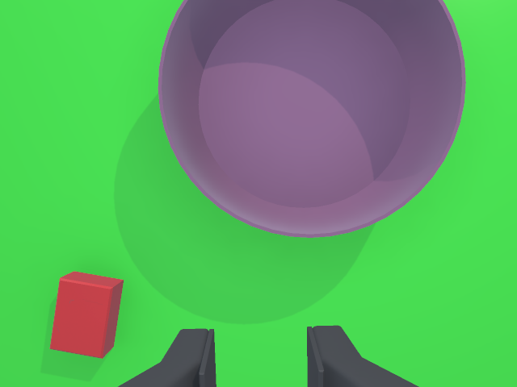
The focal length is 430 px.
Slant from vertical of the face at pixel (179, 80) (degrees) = 10
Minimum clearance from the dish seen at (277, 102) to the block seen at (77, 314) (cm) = 6.5
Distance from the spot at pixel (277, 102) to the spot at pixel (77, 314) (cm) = 13.5
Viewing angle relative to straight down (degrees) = 4
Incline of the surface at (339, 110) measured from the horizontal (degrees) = 0
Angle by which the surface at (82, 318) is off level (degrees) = 0
